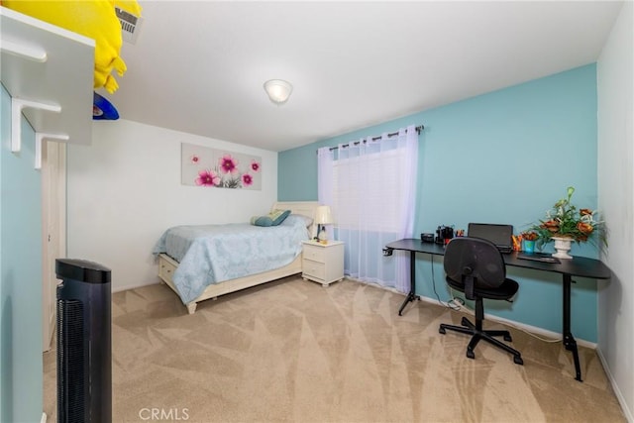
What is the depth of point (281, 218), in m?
3.876
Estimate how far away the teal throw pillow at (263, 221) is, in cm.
381.2
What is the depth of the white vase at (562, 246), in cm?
190.7
